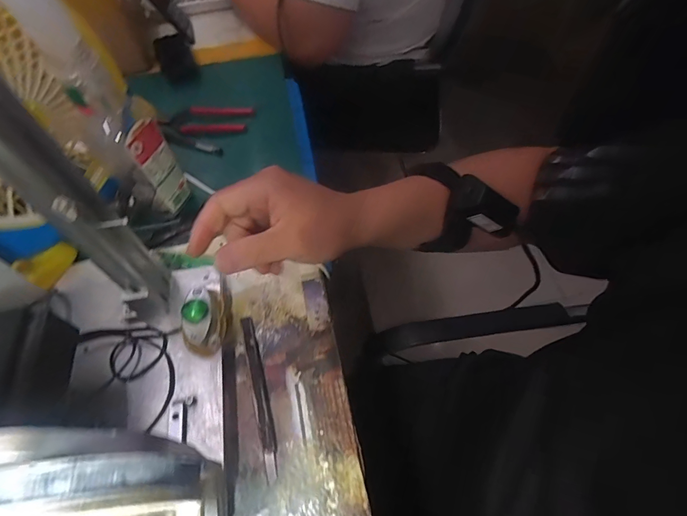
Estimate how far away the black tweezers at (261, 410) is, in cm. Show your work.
Opposite edges: (248, 317), (274, 480)
Actual span parallel to the image plane ~ 15.1 cm
Span in pixels = sqrt((274 - 248)**2 + (480 - 317)**2) = 165 px
Focal length ~ 390 px
Depth = focal length * actual span / span in pixels = 390 * 15.1 / 165 = 35.7 cm
